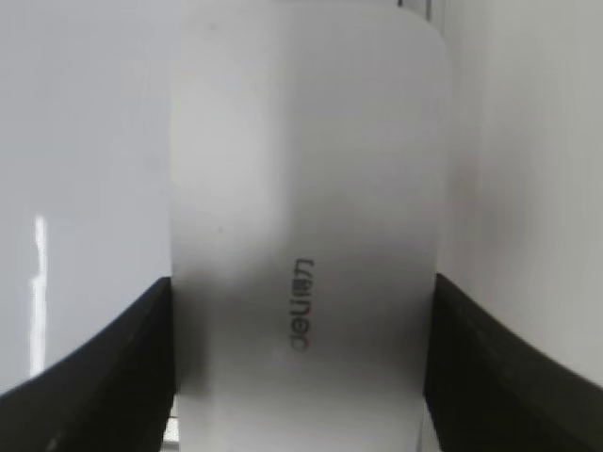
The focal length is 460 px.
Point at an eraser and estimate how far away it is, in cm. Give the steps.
Pixel: (301, 169)
Opposite edges: (171, 225), (437, 225)
Span in pixels = 437 − 171 = 266 px
True span ≈ 6.1 cm
Depth = focal length × true span / span in pixels = 460 × 6.1 / 266 = 10.5 cm
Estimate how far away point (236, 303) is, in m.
0.104
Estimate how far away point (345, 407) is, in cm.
10.9
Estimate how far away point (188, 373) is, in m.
0.108
